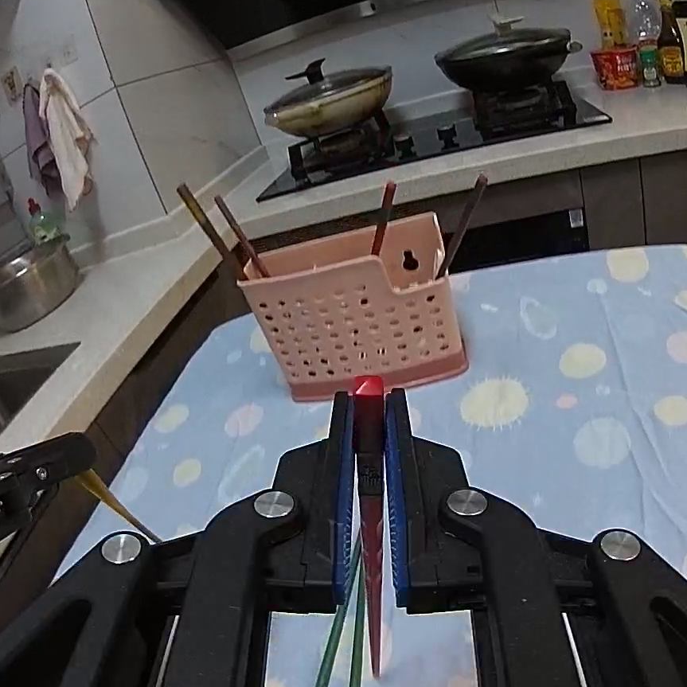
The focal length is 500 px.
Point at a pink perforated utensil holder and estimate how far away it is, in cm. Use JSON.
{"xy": [339, 313], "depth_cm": 43.9}
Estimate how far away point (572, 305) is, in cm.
50.2
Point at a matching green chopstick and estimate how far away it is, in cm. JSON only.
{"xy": [326, 657], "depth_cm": 25.0}
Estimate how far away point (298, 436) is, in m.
0.45
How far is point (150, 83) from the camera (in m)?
0.97
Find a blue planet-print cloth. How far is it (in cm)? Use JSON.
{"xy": [627, 388], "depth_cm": 37.9}
